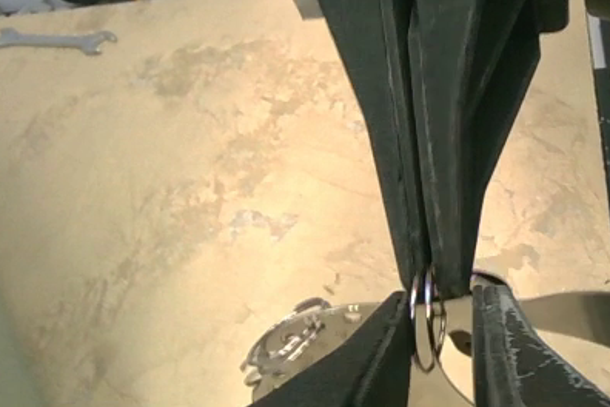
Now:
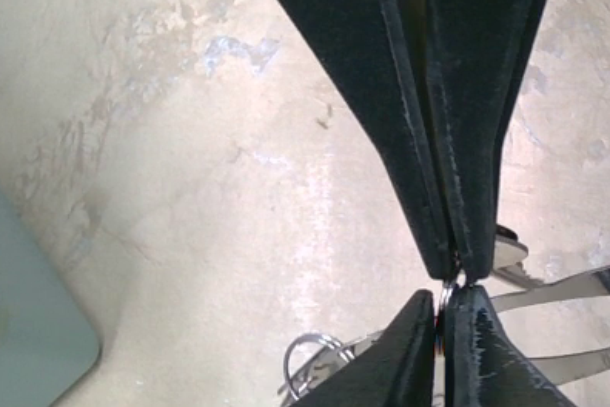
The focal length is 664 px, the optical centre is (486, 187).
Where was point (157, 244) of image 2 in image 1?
[156, 399]
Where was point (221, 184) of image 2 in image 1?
[226, 342]
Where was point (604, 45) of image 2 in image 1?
[593, 228]
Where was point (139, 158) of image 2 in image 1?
[153, 315]
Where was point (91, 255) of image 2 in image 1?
out of view
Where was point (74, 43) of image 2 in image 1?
[114, 211]
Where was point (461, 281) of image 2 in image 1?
moved
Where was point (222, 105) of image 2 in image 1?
[239, 270]
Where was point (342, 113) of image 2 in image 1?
[349, 281]
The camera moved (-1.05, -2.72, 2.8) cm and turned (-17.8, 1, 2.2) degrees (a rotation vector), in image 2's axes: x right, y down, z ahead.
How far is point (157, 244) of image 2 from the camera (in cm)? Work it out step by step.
In image 1: (156, 399)
Lens distortion: small
Without the rotation = (156, 399) rotated by (17.8, -1, -2.2) degrees = (163, 199)
Parallax in y = 199 − 244 = -45 px
Pixels from centre = 199 − 187 = 12 px
Depth = (focal length × move down − pixels from centre × move ahead) ÷ parallax = (664 × (-2.72) − 12 × 2.8) ÷ (-45) = (-1806.08 − 33.6) ÷ (-45) = -1839.68 ÷ (-45) = 40.9 cm
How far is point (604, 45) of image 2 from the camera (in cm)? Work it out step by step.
In image 1: (593, 228)
Lens distortion: small
Without the rotation = (593, 228) rotated by (17.8, -1, -2.2) degrees = (582, 14)
Parallax in y = 14 − 45 = -31 px
Pixels from centre = 14 − 187 = -173 px
Depth = (focal length × move down − pixels from centre × move ahead) ÷ parallax = (664 × (-2.72) − (-173) × 2.8) ÷ (-31) = (-1806.08 − (-484.4)) ÷ (-31) = -1321.68 ÷ (-31) = 42.6 cm
